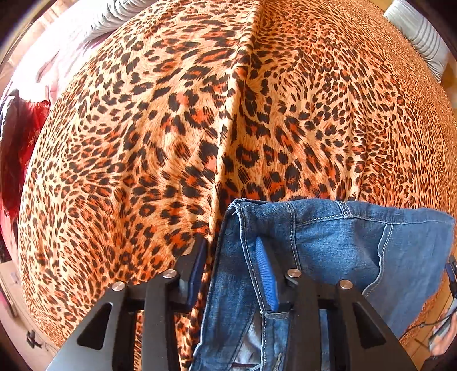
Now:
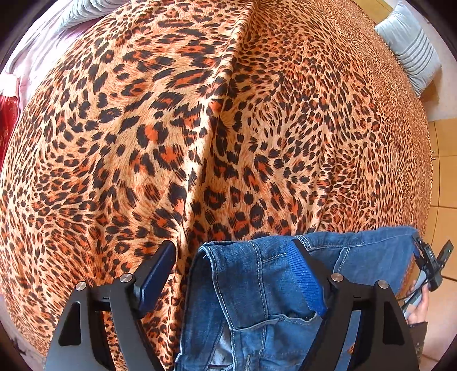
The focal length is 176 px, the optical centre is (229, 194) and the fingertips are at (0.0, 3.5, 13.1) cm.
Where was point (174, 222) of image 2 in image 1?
[204, 180]
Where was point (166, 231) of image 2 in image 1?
[195, 191]
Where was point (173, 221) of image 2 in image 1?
[204, 179]
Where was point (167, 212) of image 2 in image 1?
[197, 170]
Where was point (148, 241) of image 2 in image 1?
[175, 201]
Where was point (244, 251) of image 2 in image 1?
[277, 212]
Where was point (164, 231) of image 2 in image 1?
[194, 190]
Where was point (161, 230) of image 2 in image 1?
[190, 189]
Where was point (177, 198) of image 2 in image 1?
[208, 156]
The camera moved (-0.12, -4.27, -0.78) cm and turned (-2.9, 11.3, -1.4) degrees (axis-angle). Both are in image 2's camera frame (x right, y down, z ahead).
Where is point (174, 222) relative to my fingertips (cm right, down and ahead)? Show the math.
In image 1: (204, 180)
Lens distortion: small
Without the rotation = (204, 180) rotated by (2.9, -11.3, 1.4) degrees = (167, 169)
Parallax in y = 169 - 222 = -53 px
Pixels from centre = 169 - 194 = -25 px
Depth = (focal length × move down - pixels from centre × move ahead) / parallax = (176 × (-4.27) - (-25) × (-0.78)) / (-53) = (-751.52 - 19.5) / (-53) = -771.02 / (-53) = 14.5 cm
Right of the camera ≈ -4.8 cm
Down from the camera ≈ 2.5 cm
From the fingertips = (right, down, depth) - fingertips = (-4.8, 2.5, 14.5) - (0.0, 3.5, 13.1) = (-4.8, -1.0, 1.4) cm
Would the fingertips close on that exact spot? no
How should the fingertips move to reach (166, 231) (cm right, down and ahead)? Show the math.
In image 1: (195, 191)
Lens distortion: small
Without the rotation = (195, 191) rotated by (2.9, -11.3, 1.4) degrees = (157, 180)
Parallax in y = 180 - 231 = -51 px
Pixels from centre = 180 - 194 = -14 px
Depth = (focal length × move down - pixels from centre × move ahead) / parallax = (176 × (-4.27) - (-14) × (-0.78)) / (-51) = (-751.52 - 10.92) / (-51) = -762.44 / (-51) = 14.9 cm
Right of the camera ≈ -5.8 cm
Down from the camera ≈ 3.4 cm
From the fingertips = (right, down, depth) - fingertips = (-5.8, 3.4, 14.9) - (0.0, 3.5, 13.1) = (-5.8, -0.1, 1.8) cm
Would the fingertips close on that exact spot? no
